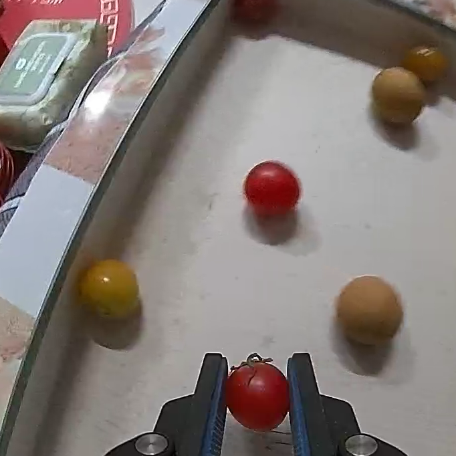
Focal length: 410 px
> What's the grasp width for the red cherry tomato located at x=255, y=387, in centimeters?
2.1 cm.
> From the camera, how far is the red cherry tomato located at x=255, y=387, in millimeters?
113 mm.
